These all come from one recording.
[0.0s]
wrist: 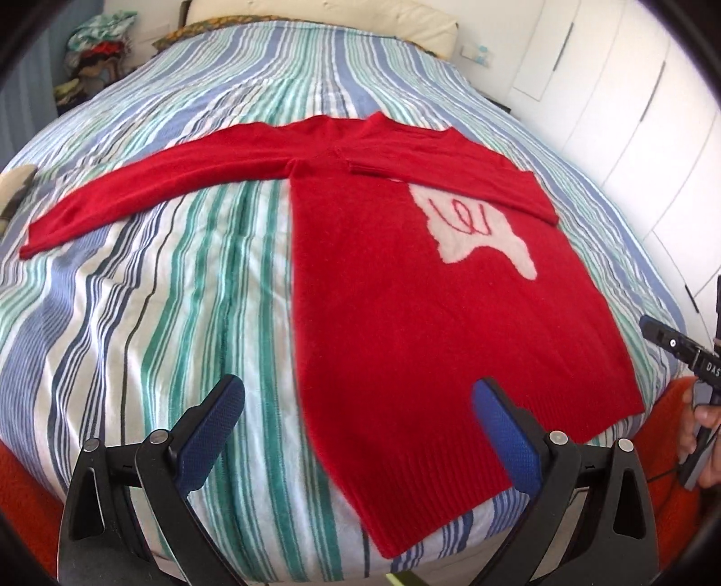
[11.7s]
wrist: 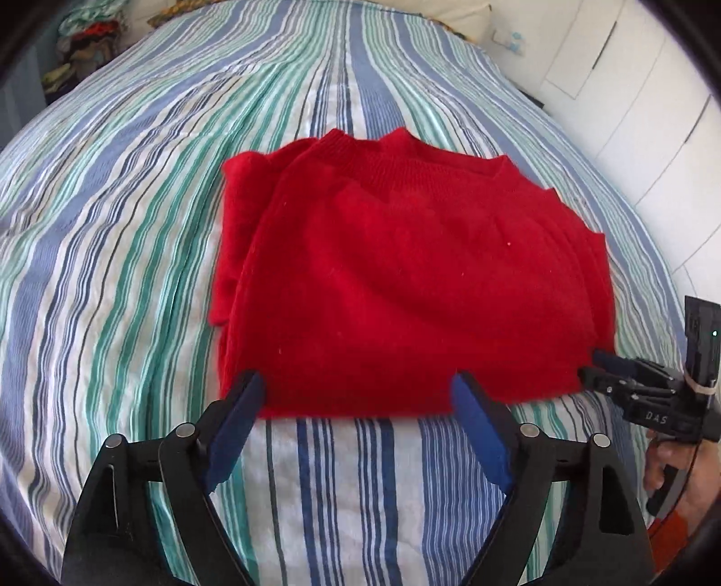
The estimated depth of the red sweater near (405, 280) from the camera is 6 inches.
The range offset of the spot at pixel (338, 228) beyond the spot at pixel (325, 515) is 3 inches.
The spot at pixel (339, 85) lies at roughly 13 inches from the camera.
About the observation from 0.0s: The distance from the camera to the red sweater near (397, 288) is 7 inches.
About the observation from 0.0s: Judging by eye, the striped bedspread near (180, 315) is 6 inches from the camera.
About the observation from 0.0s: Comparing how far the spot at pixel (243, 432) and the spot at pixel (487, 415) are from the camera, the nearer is the spot at pixel (487, 415).
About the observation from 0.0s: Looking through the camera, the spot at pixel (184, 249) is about 7 inches away.
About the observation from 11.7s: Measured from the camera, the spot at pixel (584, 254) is 9 inches away.
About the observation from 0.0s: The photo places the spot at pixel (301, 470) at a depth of 4 inches.
